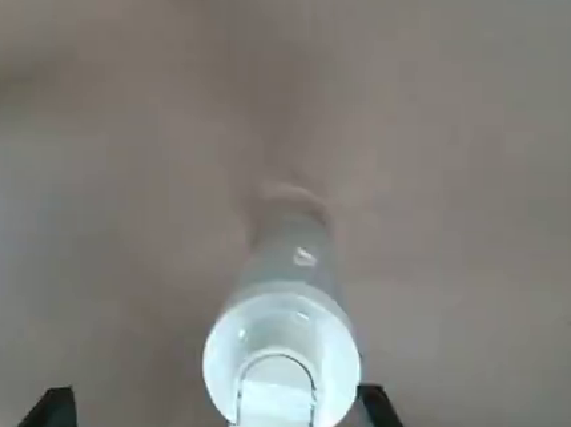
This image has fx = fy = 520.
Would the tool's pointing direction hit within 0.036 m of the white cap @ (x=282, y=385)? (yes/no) Yes
